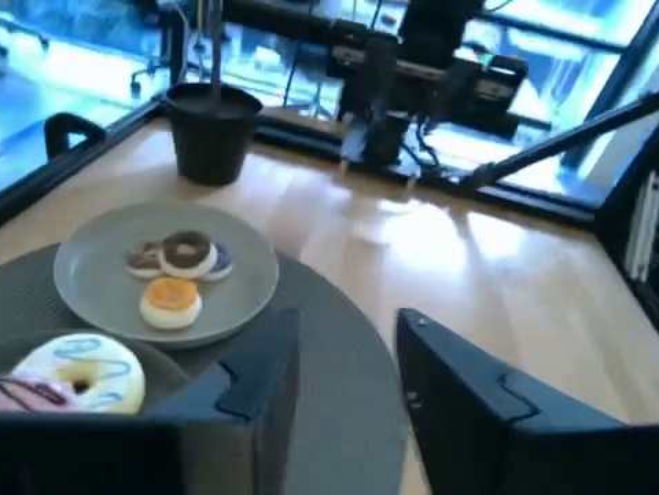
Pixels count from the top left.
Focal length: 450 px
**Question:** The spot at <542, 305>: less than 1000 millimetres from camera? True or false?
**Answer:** true

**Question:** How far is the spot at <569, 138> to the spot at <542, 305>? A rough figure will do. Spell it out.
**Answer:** two hundred sixty-seven millimetres

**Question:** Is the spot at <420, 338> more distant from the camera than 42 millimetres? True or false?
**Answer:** true

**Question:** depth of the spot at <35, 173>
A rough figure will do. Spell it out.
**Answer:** four hundred sixty-eight millimetres

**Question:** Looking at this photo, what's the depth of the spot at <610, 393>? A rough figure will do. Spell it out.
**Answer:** four hundred thirty-one millimetres

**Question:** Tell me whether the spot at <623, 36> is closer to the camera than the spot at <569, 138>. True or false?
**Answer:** false

